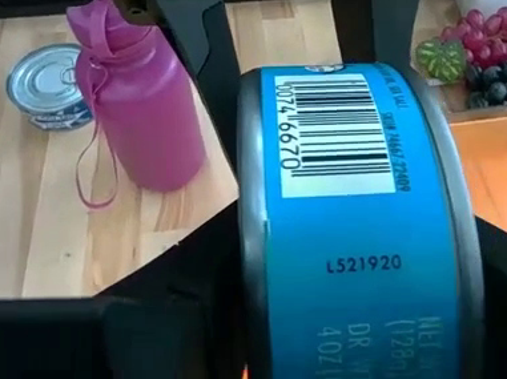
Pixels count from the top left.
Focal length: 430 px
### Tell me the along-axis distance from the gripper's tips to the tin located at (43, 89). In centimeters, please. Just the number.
29

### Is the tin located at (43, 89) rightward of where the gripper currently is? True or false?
False.

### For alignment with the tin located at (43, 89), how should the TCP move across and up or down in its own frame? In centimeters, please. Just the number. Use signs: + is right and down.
-25, 4

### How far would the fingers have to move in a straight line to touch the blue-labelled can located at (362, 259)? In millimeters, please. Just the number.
49

